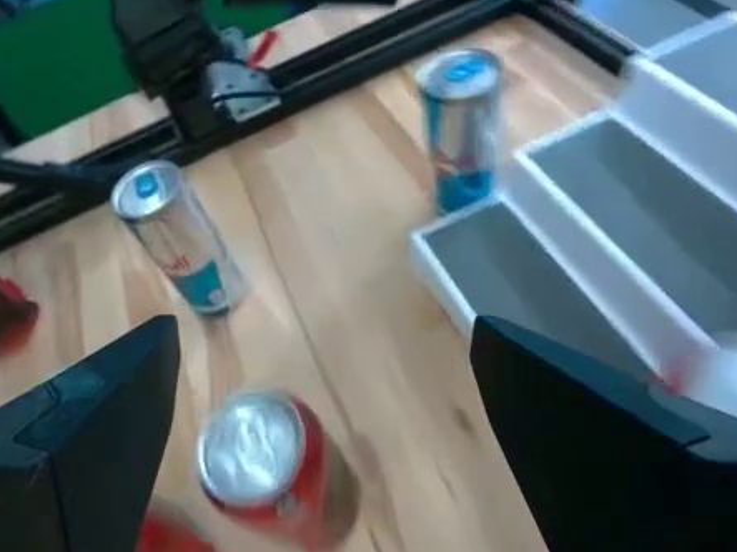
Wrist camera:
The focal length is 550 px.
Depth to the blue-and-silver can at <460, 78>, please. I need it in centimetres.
34.6

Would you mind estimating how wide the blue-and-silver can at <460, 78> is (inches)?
1.9

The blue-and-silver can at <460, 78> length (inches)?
4.2

